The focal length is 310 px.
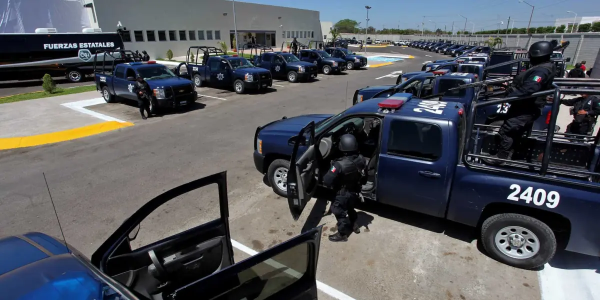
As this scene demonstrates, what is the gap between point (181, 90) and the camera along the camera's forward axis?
37.3 ft

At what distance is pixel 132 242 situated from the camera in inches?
157

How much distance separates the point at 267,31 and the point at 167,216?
47162 millimetres

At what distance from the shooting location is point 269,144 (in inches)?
205

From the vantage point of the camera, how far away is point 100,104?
13.2 metres

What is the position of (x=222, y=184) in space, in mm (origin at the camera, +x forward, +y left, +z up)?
(2754, 681, -300)

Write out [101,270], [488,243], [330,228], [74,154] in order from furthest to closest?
[74,154]
[330,228]
[488,243]
[101,270]

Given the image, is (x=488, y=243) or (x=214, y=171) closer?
(x=488, y=243)

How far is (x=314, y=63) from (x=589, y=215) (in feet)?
66.7

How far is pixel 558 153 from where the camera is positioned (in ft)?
14.6

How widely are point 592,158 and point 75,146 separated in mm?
10662

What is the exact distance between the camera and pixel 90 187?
5.90 m

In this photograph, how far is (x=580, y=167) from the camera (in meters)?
4.36

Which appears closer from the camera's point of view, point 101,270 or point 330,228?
point 101,270

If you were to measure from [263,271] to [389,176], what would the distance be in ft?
8.31

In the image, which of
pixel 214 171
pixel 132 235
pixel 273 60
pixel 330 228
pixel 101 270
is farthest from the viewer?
pixel 273 60

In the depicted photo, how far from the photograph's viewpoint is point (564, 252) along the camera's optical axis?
399 cm

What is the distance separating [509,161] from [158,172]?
6.07m

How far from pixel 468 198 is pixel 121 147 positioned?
25.9 feet

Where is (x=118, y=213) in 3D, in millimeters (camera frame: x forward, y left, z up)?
(4996, 2887, -1013)

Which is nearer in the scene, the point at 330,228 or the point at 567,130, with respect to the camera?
the point at 330,228

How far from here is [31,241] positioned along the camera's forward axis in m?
2.45

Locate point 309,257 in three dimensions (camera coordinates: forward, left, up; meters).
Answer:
(2.16, -0.07, -0.74)
